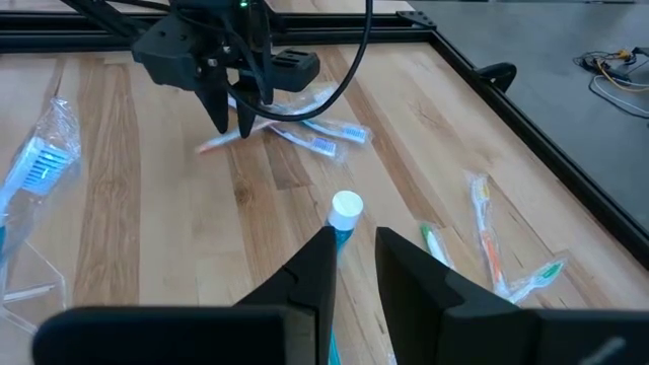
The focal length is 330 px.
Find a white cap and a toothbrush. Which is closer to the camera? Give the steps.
White cap: at (346, 212), depth ~ 23.0 cm
Toothbrush: at (479, 186), depth ~ 38.3 cm
Compare the depths: 23.0 < 38.3
Closer: white cap
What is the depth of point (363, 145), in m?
0.409
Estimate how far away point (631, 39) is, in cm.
322.7
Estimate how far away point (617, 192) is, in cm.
176.5
